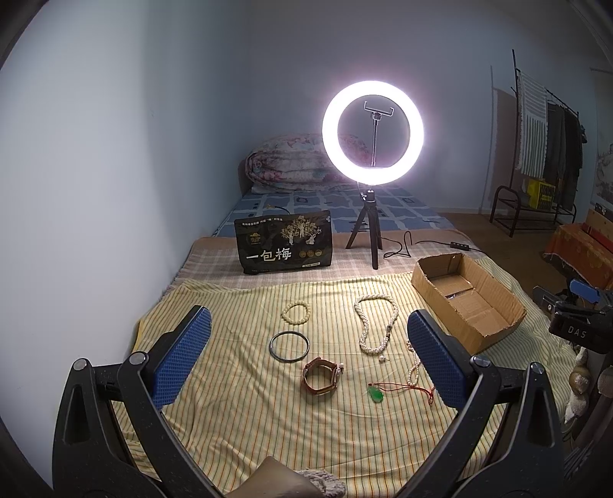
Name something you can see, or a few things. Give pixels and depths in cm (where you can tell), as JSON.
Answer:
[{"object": "pearl necklace", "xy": [374, 322]}, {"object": "striped cloth", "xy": [268, 433], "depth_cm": 24.1}]

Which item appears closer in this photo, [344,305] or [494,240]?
[344,305]

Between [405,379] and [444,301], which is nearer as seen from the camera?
[405,379]

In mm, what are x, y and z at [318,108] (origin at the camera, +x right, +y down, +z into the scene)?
(83, -979, 1538)

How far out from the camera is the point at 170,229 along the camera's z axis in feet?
1.866

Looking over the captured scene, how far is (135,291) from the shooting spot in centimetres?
39.8

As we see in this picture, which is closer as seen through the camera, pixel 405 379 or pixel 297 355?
pixel 405 379

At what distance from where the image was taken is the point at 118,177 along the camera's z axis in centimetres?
34.4

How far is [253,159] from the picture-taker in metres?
1.227

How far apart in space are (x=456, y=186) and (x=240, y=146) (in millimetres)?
1895

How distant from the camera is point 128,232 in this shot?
0.390 m

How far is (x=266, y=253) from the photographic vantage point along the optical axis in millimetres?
579

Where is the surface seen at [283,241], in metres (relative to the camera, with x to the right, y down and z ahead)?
(-0.057, -0.001, 0.579)

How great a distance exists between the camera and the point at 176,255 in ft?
1.956

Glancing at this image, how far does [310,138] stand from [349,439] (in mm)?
1332

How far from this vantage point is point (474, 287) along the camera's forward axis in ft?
1.570

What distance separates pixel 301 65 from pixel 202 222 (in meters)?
1.398

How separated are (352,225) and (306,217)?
0.384 metres
